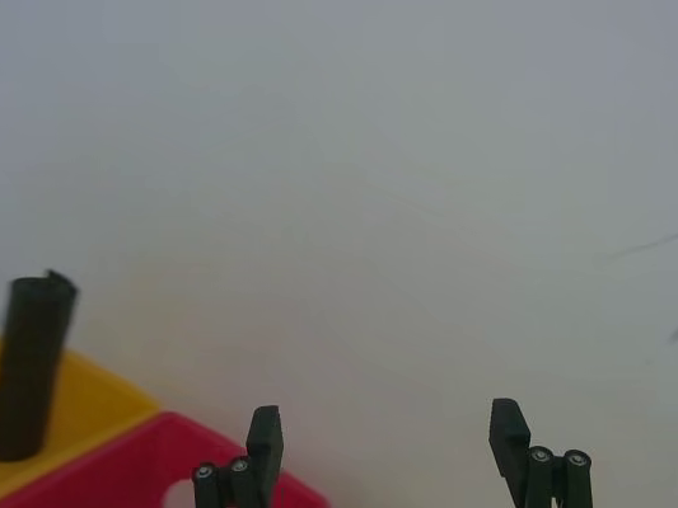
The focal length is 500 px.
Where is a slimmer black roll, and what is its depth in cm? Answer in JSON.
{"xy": [41, 301], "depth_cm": 38.6}
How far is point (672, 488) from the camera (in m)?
0.429
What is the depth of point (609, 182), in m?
0.407
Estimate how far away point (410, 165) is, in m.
0.447
